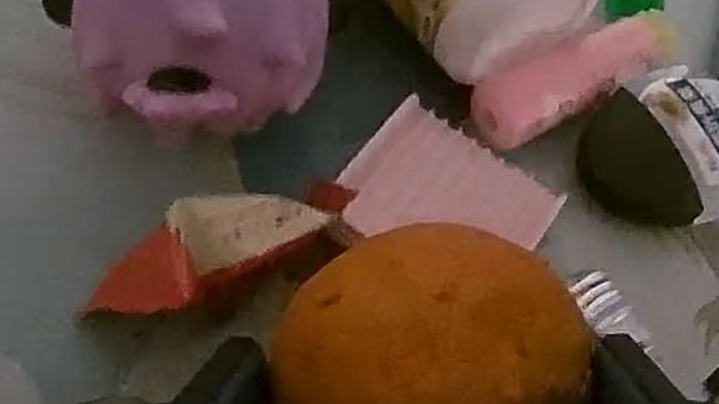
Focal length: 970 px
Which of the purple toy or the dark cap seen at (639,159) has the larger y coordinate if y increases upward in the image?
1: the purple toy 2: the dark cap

1

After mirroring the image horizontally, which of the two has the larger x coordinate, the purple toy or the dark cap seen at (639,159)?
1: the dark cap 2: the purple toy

2

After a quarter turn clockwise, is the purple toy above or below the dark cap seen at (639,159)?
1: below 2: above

2

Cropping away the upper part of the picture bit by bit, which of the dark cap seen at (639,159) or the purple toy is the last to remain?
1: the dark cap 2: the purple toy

1

